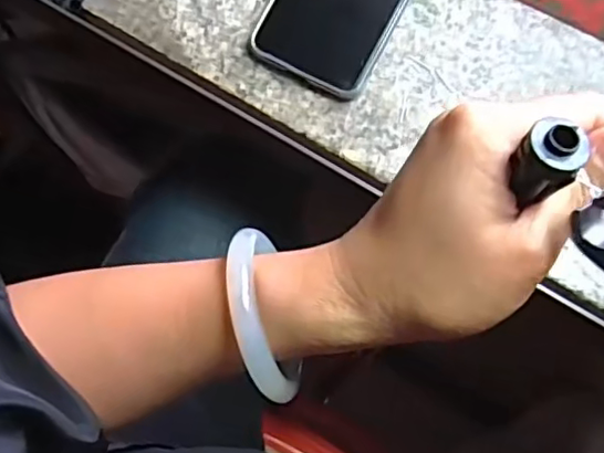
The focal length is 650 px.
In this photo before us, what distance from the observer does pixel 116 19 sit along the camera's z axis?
40.9 centimetres

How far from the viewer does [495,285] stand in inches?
8.21

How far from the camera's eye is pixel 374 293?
22.5cm

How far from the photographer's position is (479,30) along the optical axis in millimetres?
411

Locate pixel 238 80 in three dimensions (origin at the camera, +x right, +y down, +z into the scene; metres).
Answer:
(-0.039, -0.090, 0.398)

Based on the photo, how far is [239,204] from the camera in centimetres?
53.2

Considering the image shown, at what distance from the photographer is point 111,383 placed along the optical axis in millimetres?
256

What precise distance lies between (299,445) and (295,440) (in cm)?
1.1

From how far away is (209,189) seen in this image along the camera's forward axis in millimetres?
529

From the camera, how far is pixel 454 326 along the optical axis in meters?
0.217

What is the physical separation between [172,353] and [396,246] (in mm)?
98

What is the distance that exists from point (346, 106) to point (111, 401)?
22.1 cm

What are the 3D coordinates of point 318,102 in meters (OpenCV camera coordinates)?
(0.010, -0.076, 0.395)

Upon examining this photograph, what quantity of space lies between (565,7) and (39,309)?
355 millimetres

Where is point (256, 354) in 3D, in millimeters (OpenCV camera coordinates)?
(-17, 47, 241)

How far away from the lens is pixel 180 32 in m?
0.407

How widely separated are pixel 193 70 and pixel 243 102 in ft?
0.125

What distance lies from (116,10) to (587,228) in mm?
324
